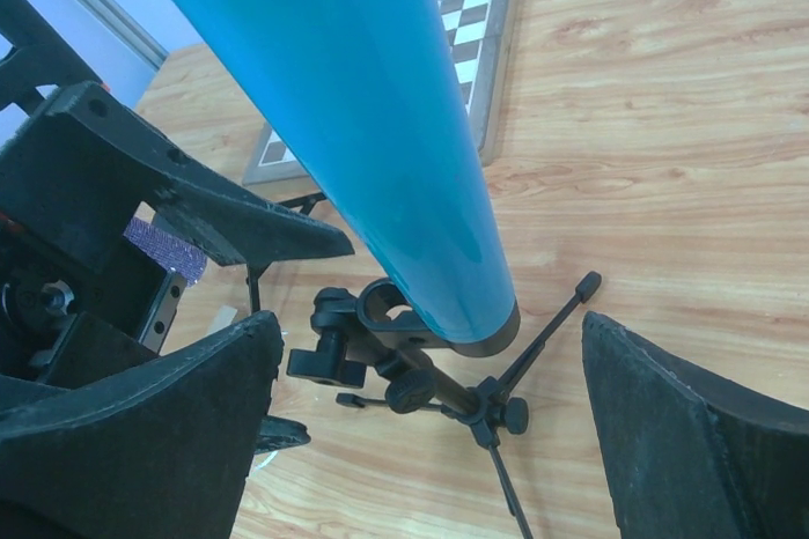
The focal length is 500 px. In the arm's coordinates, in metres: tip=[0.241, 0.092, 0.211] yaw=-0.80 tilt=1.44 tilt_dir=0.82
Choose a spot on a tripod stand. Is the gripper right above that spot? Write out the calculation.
Tripod stand: at (366, 340)
Where the gripper would land: (425, 323)
Error right in the image ≈ -0.036 m
Error up in the image ≈ 0.010 m (measured in the arm's xy plane; from this camera angle, the point appears below the landing spot)
Image right, in the arm's axes = (cos(yaw), sin(yaw)) = (cos(-0.80), sin(-0.80)) = (0.697, -0.717)
Image up, in the arm's axes = (-sin(yaw), cos(yaw)) = (0.717, 0.697)
Move = error right × image right + error up × image up = -0.036 × (0.697, -0.717) + 0.010 × (0.717, 0.697) = (-0.018, 0.033) m
Goal = tip + move = (0.241, 0.092) + (-0.018, 0.033) = (0.223, 0.125) m
Length of the move = √((-0.018)² + 0.033²) = 0.038 m
Lined up (within 0.02 m)? 0.038 ≥ 0.02, so no
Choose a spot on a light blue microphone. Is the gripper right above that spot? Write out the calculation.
Light blue microphone: at (336, 54)
Where the gripper would land: (425, 323)
Error right in the image ≈ 0.028 m (measured in the arm's xy plane; from this camera angle, the point appears left of the landing spot)
Error up in the image ≈ -0.002 m
Image right, in the arm's axes = (cos(yaw), sin(yaw)) = (cos(-0.80), sin(-0.80)) = (0.697, -0.717)
Image up, in the arm's axes = (-sin(yaw), cos(yaw)) = (0.717, 0.697)
Move = error right × image right + error up × image up = 0.028 × (0.697, -0.717) + (-0.002) × (0.717, 0.697) = (0.018, -0.021) m
Goal = tip + move = (0.241, 0.092) + (0.018, -0.021) = (0.259, 0.071) m
Length of the move = √(0.018² + (-0.021)²) = 0.028 m
Lined up (within 0.02 m)? 0.028 ≥ 0.02, so no
